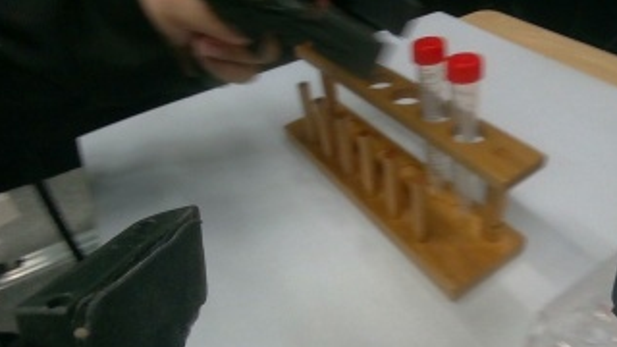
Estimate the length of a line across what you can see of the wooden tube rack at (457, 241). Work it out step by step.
Real size ≈ 20.9 cm
Edge pixels: (301, 118), (523, 239)
Size in the image = sqrt((523 - 301)^2 + (239 - 118)^2) = 253 px
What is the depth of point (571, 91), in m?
0.434
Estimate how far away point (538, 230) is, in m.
0.308
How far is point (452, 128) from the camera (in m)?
0.261
